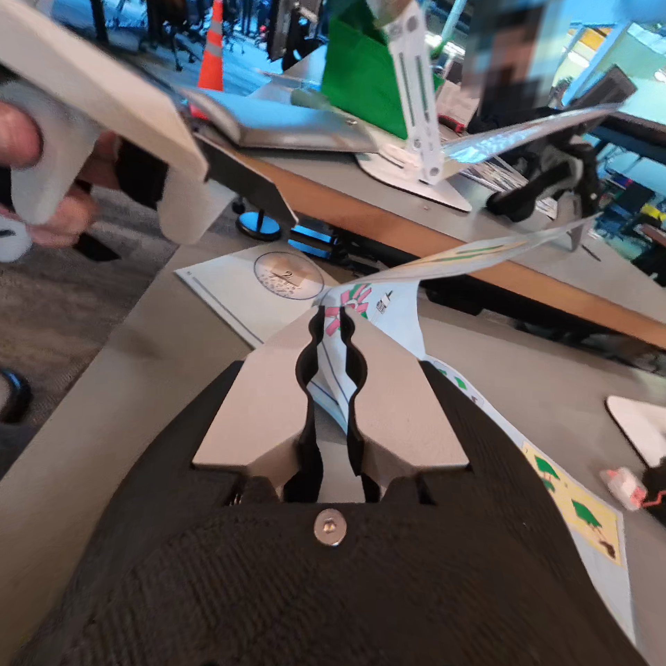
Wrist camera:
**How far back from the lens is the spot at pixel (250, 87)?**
334.4 cm

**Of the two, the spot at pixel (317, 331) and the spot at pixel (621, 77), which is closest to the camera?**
the spot at pixel (317, 331)

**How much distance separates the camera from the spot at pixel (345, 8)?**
44.6 cm

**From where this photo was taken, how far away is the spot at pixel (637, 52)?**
396.2 cm

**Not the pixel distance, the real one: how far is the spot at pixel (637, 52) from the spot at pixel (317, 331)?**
701.2 cm

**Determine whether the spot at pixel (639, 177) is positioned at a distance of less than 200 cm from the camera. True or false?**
false

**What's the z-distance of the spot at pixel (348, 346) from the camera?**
10.5 cm

